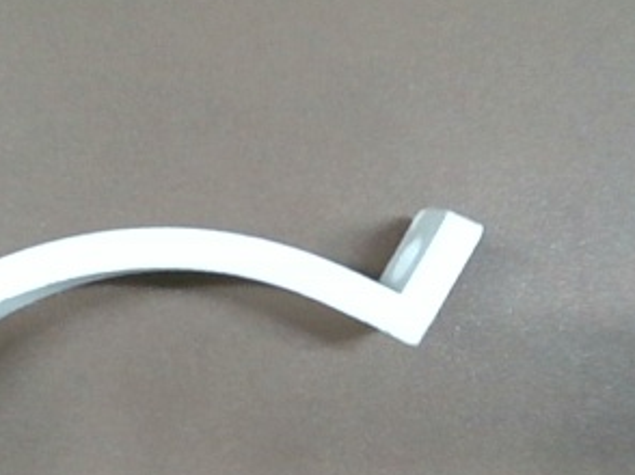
1. Where in the image do you see the white clip, and how far from the camera (in centimetres)? Format: JSON
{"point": [3, 283], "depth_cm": 14.0}
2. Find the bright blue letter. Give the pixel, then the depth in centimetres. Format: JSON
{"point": null, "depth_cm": null}
